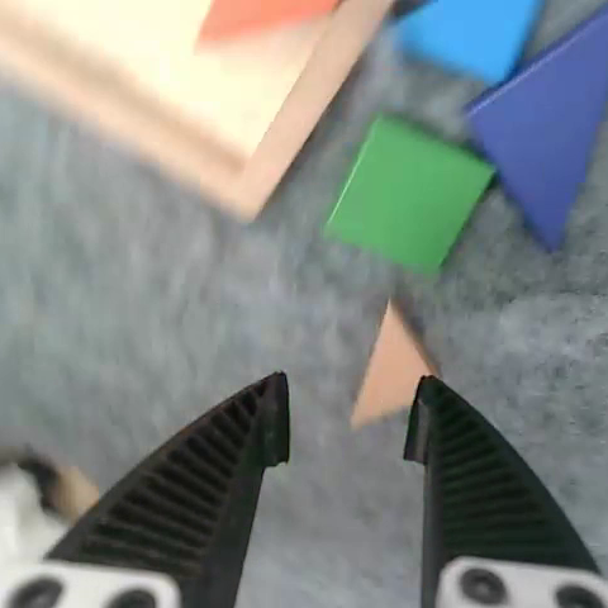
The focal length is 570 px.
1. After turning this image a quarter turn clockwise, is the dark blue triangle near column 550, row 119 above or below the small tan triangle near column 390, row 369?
below
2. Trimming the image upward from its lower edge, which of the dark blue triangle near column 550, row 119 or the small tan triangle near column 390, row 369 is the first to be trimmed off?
the small tan triangle
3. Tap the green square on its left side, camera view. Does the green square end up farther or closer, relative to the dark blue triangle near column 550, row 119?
closer
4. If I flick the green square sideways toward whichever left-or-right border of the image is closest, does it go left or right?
right
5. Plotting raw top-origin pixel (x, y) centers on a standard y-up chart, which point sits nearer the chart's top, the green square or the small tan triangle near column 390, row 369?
the small tan triangle
